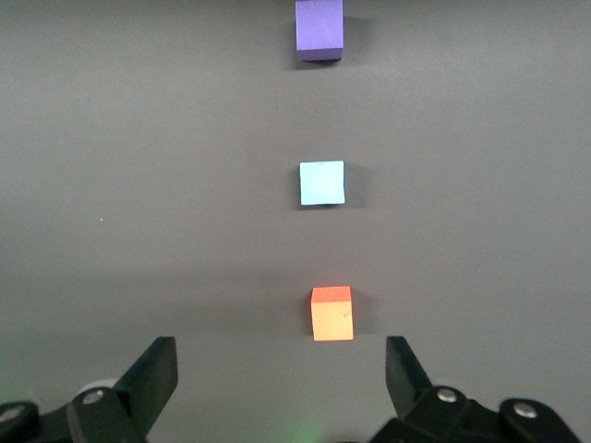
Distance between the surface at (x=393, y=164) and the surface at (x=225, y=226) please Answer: About 0.285m.
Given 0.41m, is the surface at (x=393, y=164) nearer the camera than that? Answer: No.
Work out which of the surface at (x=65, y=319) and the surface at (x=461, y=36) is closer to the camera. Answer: The surface at (x=461, y=36).
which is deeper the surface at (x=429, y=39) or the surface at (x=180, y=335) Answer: The surface at (x=180, y=335).
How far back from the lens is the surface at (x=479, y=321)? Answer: About 0.580m.
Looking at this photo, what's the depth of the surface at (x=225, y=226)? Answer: About 0.590m.
